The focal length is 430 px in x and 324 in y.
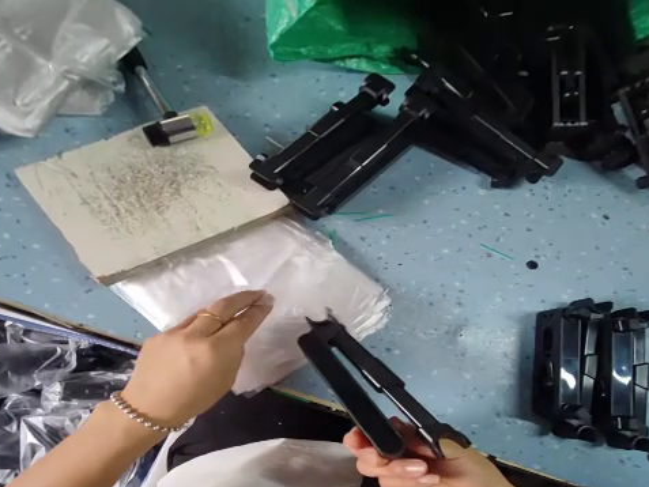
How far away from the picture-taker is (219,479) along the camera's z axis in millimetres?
352

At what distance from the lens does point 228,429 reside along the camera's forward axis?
16.36 inches

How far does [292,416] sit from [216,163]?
1.120ft

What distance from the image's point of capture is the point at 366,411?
0.858 feet

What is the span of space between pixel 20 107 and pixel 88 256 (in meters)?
0.168

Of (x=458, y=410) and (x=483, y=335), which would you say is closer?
(x=458, y=410)

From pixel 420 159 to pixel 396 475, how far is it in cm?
38.8

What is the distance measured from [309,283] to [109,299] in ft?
0.604

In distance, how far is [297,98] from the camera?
0.497m

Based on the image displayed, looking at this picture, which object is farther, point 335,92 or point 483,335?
point 335,92

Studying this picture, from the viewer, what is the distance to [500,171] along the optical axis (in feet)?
1.555

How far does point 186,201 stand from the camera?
40.4 cm

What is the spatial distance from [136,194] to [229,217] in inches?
3.47

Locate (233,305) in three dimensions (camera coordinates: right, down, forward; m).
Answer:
(-0.070, 0.063, 0.319)

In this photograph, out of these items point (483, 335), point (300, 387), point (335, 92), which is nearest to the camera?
point (300, 387)

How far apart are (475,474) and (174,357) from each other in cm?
24.2

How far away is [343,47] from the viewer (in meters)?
0.505

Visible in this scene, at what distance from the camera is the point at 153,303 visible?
1.207 ft

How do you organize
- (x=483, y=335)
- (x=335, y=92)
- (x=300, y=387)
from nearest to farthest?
(x=300, y=387)
(x=483, y=335)
(x=335, y=92)

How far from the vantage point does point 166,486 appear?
1.225 feet

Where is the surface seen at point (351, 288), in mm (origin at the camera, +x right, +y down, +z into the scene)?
(24, 56, 394)

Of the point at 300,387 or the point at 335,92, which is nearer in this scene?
the point at 300,387

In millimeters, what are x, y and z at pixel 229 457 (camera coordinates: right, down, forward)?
(-98, 286, 380)
